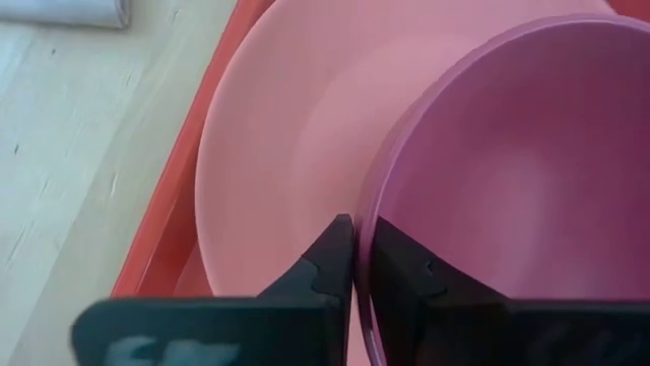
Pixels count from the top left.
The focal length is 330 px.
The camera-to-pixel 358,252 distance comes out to nine centimetres.
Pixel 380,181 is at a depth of nine centimetres.
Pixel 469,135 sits thirteen centimetres from the camera.
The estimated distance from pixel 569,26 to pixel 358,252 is nine centimetres.
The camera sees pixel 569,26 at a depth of ten centimetres.
